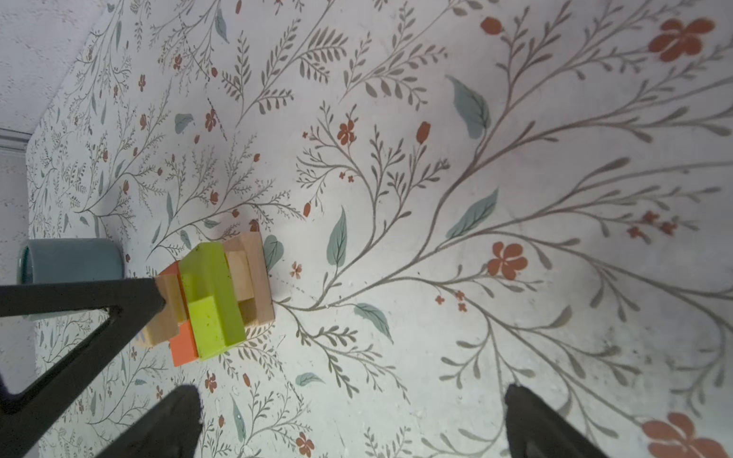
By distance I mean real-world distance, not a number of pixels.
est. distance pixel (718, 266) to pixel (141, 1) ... 19.0 inches.
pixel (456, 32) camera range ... 5.9 inches.
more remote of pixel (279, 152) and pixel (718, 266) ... Pixel (279, 152).
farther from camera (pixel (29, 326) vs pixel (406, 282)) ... Pixel (29, 326).
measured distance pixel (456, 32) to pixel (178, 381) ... 13.1 inches.
